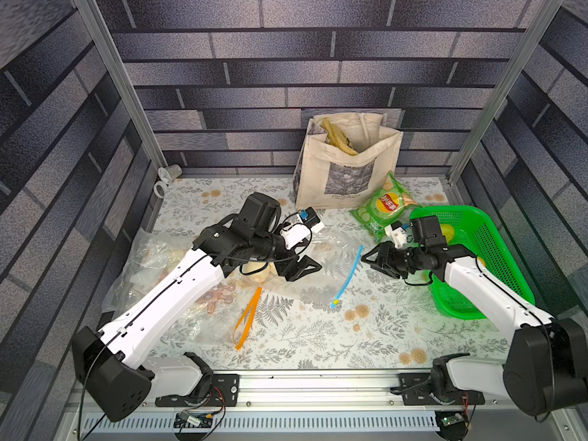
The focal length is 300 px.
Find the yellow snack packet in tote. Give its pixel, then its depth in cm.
(337, 137), 96.7 cm
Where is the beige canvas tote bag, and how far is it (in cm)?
(327, 178), 101.0 cm
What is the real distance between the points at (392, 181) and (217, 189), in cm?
66.6
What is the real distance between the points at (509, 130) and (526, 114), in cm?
7.5
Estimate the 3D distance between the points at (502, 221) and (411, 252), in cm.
46.2
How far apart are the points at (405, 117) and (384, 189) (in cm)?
28.2
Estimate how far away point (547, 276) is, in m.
0.805
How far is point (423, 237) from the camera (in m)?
0.700
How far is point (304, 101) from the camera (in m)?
1.024
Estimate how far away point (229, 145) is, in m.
1.160
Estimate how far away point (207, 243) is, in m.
0.508
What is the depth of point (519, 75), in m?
0.912
